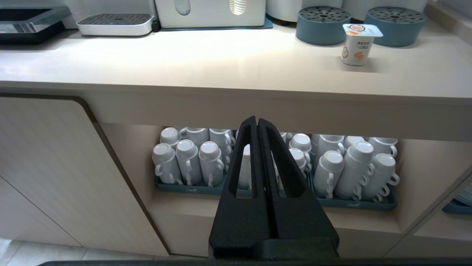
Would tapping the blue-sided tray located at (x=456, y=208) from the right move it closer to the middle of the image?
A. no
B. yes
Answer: B.
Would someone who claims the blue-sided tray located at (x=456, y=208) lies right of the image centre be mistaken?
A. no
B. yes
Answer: A.
